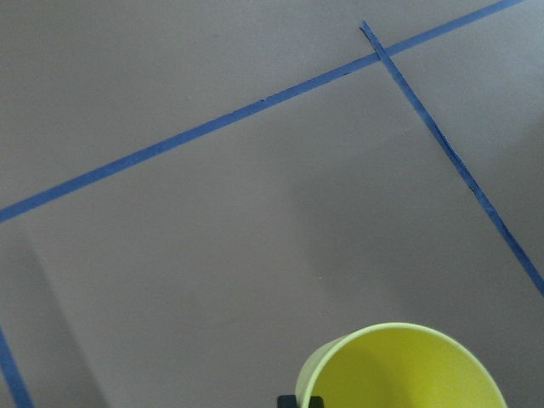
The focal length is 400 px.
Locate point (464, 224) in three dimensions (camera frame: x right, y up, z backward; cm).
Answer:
(17.2, -1.6, -35.3)

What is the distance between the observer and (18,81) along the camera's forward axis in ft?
1.095

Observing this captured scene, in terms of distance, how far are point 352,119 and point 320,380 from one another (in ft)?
0.777

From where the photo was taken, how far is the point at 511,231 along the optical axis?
0.357m

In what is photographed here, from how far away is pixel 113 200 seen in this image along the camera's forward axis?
317 millimetres

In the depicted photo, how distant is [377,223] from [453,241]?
0.070 m

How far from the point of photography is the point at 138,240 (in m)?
0.310

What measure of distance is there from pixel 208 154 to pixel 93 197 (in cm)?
9.8

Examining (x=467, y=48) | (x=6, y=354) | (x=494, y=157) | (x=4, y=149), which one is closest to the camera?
(x=6, y=354)

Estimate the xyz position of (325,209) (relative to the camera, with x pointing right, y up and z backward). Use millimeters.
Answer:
(46, -3, -340)

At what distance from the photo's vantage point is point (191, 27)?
37.2cm

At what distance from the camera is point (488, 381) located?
0.593ft

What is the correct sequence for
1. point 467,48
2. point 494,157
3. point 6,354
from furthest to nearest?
point 467,48 → point 494,157 → point 6,354

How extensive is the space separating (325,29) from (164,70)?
0.535 ft

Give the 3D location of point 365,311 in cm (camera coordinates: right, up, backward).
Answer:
(7.5, -8.5, -31.9)

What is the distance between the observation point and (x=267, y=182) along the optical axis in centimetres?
33.9

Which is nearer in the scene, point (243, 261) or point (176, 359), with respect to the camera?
point (176, 359)

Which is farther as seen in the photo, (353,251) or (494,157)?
(494,157)

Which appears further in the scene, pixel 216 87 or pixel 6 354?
pixel 216 87

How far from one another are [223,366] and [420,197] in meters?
0.220

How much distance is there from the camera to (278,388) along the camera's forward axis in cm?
29.4

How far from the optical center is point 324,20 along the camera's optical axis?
39.6 centimetres

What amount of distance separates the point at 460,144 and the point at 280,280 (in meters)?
0.217
